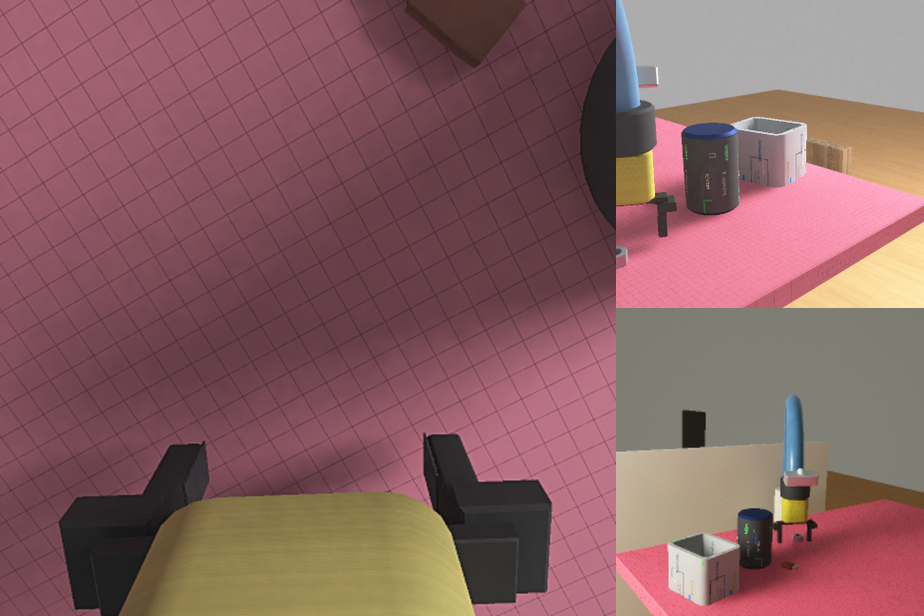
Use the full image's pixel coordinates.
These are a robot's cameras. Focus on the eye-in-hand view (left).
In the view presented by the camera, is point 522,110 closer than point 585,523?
Yes

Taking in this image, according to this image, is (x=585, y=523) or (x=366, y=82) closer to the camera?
(x=366, y=82)

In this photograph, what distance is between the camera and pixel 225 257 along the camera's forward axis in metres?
0.171

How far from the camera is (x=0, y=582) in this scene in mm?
202

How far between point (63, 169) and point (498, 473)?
153 millimetres

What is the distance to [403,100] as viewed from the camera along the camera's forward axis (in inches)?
6.22

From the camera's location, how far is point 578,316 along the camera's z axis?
167mm

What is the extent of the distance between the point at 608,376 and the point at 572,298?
27 mm

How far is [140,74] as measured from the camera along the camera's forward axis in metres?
0.162

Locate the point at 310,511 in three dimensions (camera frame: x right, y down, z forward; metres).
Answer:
(0.001, 0.037, 0.109)

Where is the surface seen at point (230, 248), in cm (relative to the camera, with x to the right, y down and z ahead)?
(-2.2, -1.7, 17.1)

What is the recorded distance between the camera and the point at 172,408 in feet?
0.601

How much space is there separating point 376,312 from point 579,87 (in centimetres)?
8.0

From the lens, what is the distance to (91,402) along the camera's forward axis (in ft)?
0.606

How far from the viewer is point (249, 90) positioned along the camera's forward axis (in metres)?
0.161

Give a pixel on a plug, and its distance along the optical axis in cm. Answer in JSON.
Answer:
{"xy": [466, 22], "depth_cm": 14.5}

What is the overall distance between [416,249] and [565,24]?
68 millimetres
